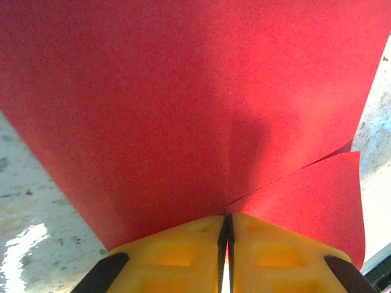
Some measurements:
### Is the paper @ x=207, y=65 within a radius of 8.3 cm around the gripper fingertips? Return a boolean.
true

